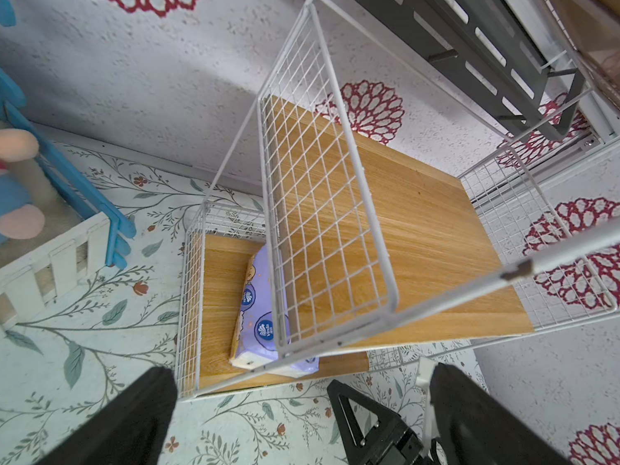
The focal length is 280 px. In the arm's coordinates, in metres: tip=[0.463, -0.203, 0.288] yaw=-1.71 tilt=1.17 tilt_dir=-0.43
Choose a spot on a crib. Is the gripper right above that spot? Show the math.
Crib: at (87, 241)
Going straight down, the gripper lands at: (158, 415)
Offset right in the picture ≈ -0.108 m
Offset up in the picture ≈ 0.124 m
Picture right, in the arm's axes = (cos(yaw), sin(yaw)) = (cos(-1.71), sin(-1.71)) = (-0.139, -0.990)
Picture up, in the arm's axes = (-sin(yaw), cos(yaw)) = (0.990, -0.139)
Move = offset right * picture right + offset up * picture up = -0.108 * (-0.139, -0.990) + 0.124 * (0.990, -0.139) = (0.138, 0.090) m
Goal = tip + move = (0.463, -0.203) + (0.138, 0.090) = (0.601, -0.113) m
Distance to move = sqrt(0.138^2 + 0.090^2) = 0.165 m
Lined up (within 0.02 m)? 0.165 >= 0.02, so no
